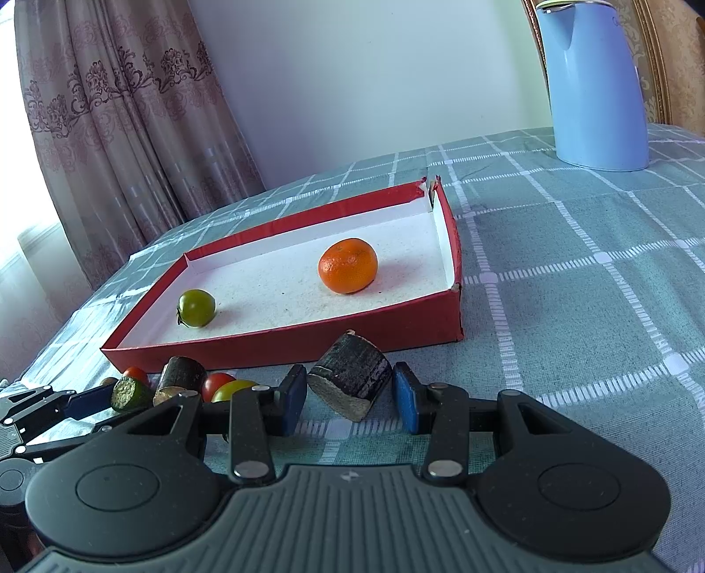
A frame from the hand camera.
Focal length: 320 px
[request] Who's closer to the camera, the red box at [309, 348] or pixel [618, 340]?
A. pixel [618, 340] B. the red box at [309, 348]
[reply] A
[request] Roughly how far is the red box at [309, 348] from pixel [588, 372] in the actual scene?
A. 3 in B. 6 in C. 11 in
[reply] B
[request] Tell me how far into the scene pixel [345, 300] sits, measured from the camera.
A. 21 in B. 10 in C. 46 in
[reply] B
